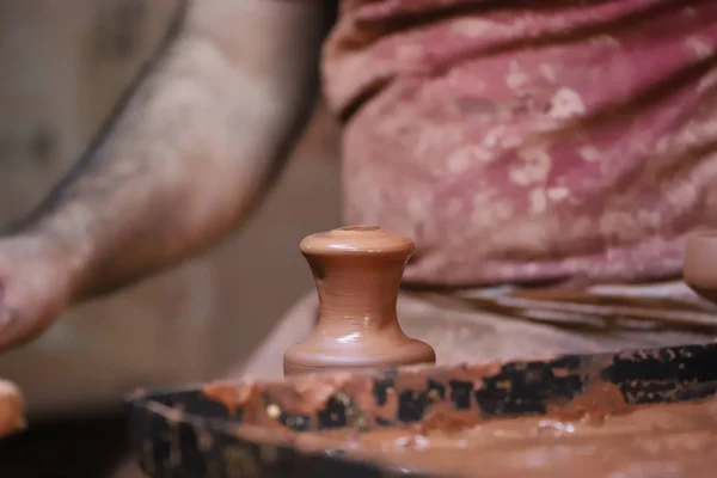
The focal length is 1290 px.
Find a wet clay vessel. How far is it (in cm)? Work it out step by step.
Location: (356, 302)
Endpoints: (353, 368), (361, 226)
Apparent size = √((361 − 353)² + (368 − 226)²) = 142 px
Physical size ≈ 12.0 cm
Depth = focal length × physical size ÷ apparent size = 1290 × 12.0 ÷ 142 = 109.0 cm
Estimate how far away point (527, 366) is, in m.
1.01
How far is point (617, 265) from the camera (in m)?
1.43
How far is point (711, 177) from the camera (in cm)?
141.7
